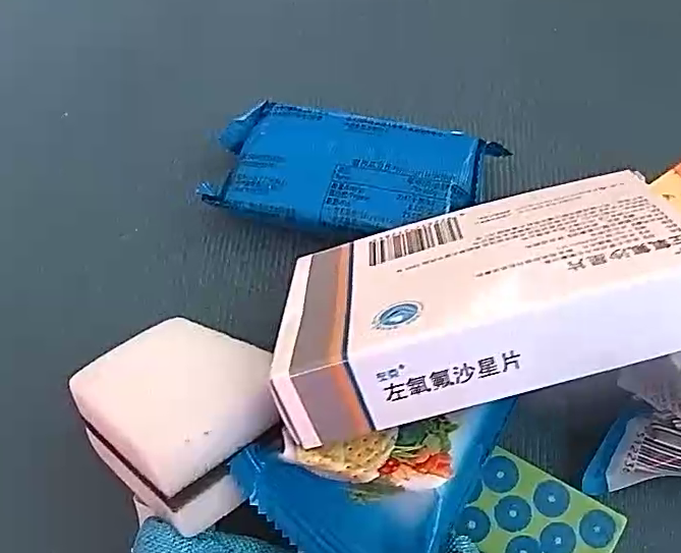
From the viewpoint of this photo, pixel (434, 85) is 24 cm away.
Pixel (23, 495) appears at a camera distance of 19 cm.
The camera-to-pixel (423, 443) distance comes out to 14 cm.
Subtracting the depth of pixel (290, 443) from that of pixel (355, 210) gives 6 cm.
